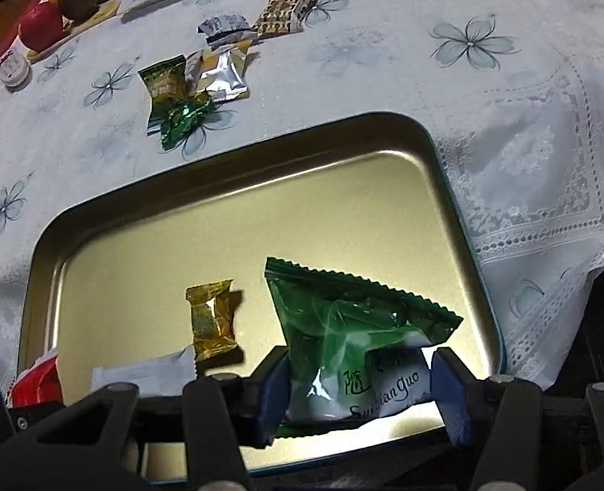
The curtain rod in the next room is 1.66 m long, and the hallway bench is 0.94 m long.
### Find the depth of the green packet seen at (x=353, y=334). Answer in inches. Number only.
5.5

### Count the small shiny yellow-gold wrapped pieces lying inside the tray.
One

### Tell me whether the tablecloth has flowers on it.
Yes, the tablecloth has flowers on it.

### For point (x=64, y=359) and point (x=595, y=370), which is farther from the camera?
point (x=64, y=359)

### Say which is more distant from the camera: point (x=499, y=202) or point (x=426, y=478).
point (x=499, y=202)

### whether point (x=417, y=308) is farther from the viewer than point (x=405, y=279)
Write 1 for yes and 0 for no.
0

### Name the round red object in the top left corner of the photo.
An apple

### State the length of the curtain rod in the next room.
The curtain rod in the next room is 1.66 m long.

